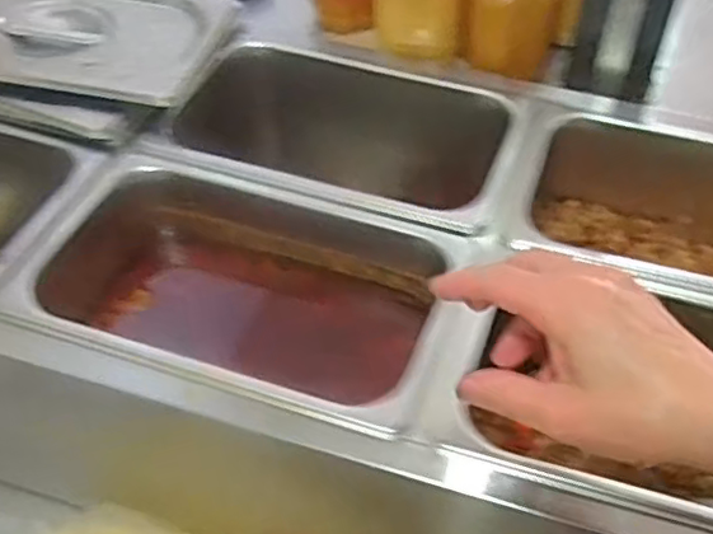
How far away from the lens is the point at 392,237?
50.9cm

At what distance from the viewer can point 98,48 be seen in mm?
625

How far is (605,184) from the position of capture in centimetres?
63.1

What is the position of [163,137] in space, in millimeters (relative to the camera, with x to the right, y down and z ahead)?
(-135, -88, 578)

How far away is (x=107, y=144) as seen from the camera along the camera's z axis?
0.574m

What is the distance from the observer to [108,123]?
1.880 ft

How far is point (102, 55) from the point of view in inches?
24.23

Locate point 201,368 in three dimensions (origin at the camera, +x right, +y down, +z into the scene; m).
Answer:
(-0.087, 0.059, 0.445)

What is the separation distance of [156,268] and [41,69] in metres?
0.170

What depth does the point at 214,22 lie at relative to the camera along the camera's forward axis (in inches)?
25.48

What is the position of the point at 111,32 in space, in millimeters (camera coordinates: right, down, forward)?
(-188, -178, 644)

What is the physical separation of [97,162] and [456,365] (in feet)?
0.995

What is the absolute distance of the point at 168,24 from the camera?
0.649 meters

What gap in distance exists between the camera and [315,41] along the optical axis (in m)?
0.731
